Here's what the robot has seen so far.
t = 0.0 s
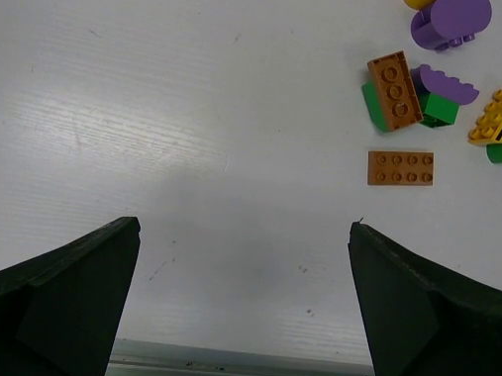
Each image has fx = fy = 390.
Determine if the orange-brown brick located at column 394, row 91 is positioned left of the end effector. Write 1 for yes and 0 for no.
0
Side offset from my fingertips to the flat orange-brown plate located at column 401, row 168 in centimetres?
14 centimetres right
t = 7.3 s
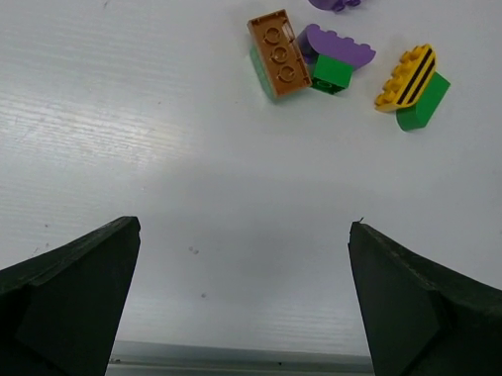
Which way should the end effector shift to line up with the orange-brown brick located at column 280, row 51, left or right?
Right
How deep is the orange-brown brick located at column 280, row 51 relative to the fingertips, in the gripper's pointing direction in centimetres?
20 centimetres
